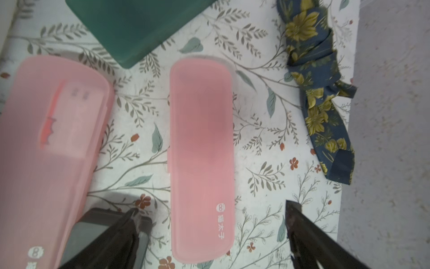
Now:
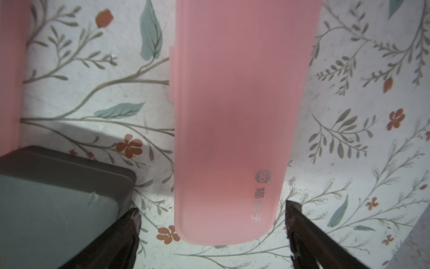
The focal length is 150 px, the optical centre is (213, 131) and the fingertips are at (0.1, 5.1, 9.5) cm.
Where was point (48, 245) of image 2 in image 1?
out of view
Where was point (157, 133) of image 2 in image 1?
[159, 190]
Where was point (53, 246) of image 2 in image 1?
out of view
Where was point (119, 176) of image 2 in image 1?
[138, 220]
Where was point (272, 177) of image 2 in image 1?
[226, 207]
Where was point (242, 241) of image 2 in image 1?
[216, 256]
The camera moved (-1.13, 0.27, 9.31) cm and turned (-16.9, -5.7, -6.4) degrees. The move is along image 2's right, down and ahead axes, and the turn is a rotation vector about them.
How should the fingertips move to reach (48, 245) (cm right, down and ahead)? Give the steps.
In image 1: out of view, so can't triangulate
Depth by eye ≈ 8.5 cm
Right of the camera ≈ -9.4 cm
Down from the camera ≈ 6.0 cm
Offset = (right, down, depth) - fingertips = (-9.4, 6.0, 8.5) - (0.1, 5.1, 9.5) = (-9.5, 0.9, -1.0) cm
Would closing now pinch that exact spot? no
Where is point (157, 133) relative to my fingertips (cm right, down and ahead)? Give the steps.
In image 1: (159, 190)
Lens distortion: small
Corrected for the turn = (159, 190) rotated by (16.9, 5.7, 6.4) degrees = (175, 137)
Parallax in x = 175 - 157 = 18 px
Pixels from centre = 175 - 213 = -38 px
Depth = (focal length * move right - pixels from centre * move ahead) / parallax = (150 * (-1.13) - (-38) * 9.31) / 18 = (-169.5 - (-353.78)) / 18 = 184.28 / 18 = 10.2 cm
Right of the camera = (x - centre x) * depth / focal length = (157 - 213) * 10.2 / 150 = -3.8 cm
Down from the camera = (y - centre y) * depth / focal length = (133 - 131) * 10.2 / 150 = 0.1 cm
Offset = (right, down, depth) - fingertips = (-3.8, 0.1, 10.2) - (0.1, 5.1, 9.5) = (-3.9, -5.0, 0.7) cm
Would closing now pinch that exact spot? no
